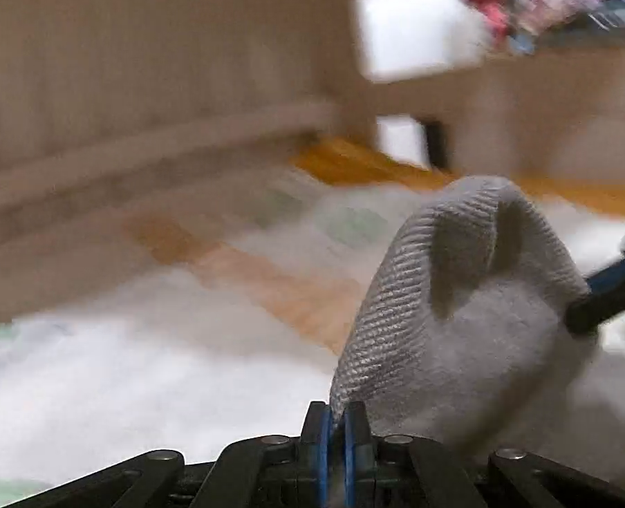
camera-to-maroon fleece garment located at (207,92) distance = can't see any maroon fleece garment
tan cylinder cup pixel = not in this picture
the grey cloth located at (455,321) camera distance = 17.3 centimetres
